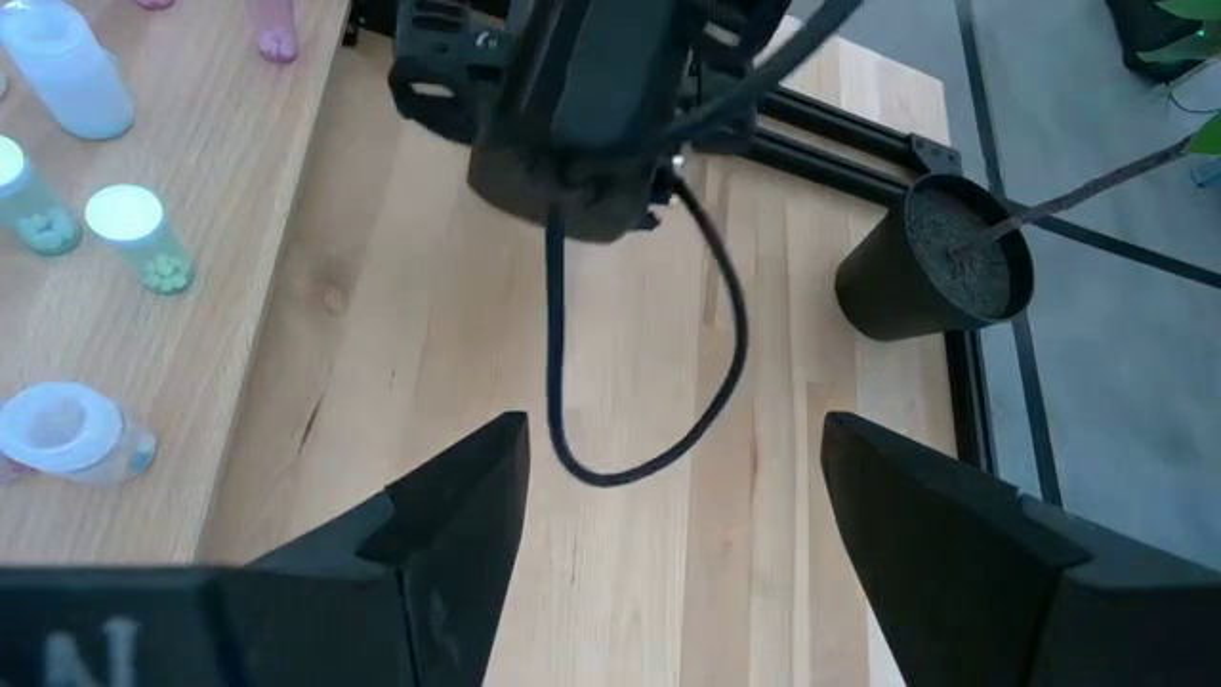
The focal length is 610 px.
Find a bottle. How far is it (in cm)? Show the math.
Position in the image: (65, 65)
Opposite edges: (34, 91), (98, 43)
Span in pixels = √((98 - 34)² + (91 - 43)²) = 80 px
Physical span ≈ 3.8 cm
Depth = focal length × physical span / span in pixels = 610 × 3.8 / 80 = 29.0 cm
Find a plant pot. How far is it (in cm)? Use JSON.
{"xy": [897, 306], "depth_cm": 46.4}
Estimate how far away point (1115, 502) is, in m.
1.812
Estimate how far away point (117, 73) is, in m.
0.307
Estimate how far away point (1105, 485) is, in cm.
182.7
